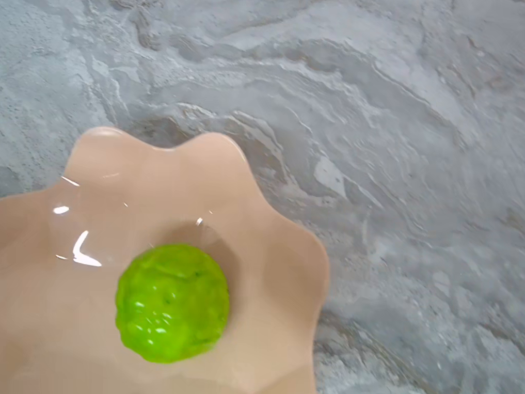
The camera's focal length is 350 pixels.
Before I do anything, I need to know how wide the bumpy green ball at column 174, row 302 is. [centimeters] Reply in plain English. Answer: The physical width of the bumpy green ball at column 174, row 302 comes out to 6.9cm.
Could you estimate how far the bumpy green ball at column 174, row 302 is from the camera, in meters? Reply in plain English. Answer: The depth of the bumpy green ball at column 174, row 302 is 0.197m.
